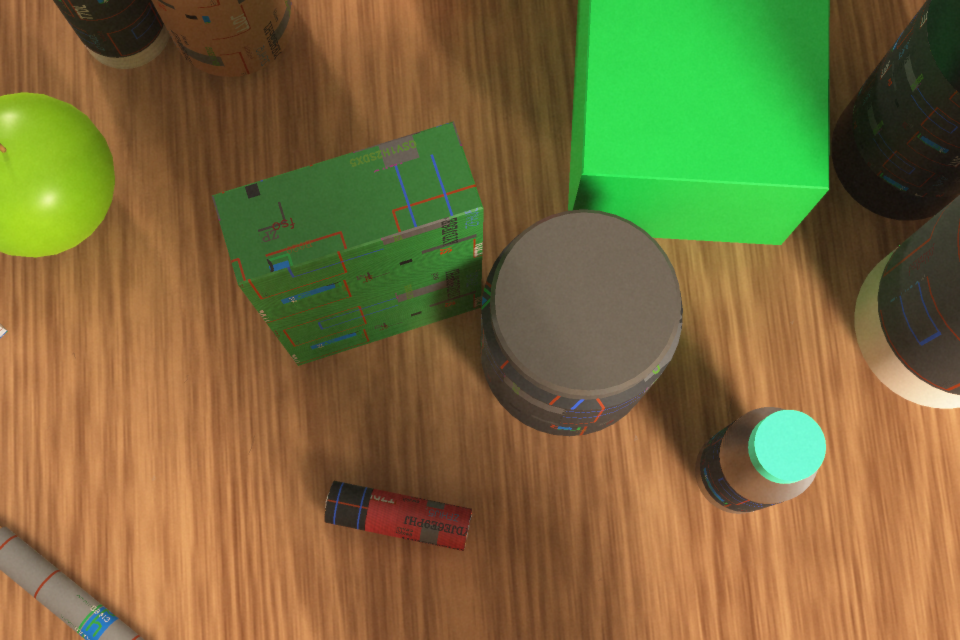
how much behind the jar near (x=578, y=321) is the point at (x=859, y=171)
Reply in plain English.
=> by 10.9 centimeters
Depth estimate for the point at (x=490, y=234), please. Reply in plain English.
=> It's 68.4 centimeters away.
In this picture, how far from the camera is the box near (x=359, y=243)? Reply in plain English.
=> Roughly 50.1 centimeters from the viewpoint.
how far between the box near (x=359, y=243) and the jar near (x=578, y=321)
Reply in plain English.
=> Roughly 10.8 centimeters in a straight line.
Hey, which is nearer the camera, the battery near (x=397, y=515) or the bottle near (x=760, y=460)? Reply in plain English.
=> the bottle
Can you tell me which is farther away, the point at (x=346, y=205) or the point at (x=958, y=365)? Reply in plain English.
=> It's the point at (x=958, y=365).
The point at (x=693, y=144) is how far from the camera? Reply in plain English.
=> I'd say 59.4 centimeters.
